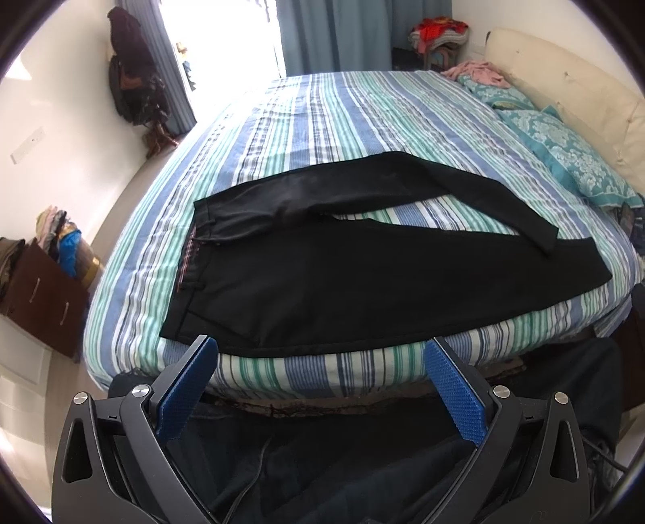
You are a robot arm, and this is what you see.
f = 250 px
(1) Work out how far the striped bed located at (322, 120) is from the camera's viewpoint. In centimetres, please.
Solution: 75.1 cm
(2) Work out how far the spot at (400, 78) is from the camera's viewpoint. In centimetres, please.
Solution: 113.1 cm
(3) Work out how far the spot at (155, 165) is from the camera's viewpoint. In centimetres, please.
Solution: 178.8 cm
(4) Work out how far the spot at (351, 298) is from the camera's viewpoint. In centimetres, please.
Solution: 33.1 cm
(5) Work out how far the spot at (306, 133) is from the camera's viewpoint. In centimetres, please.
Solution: 69.3 cm
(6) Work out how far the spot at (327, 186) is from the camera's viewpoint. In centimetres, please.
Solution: 48.7 cm
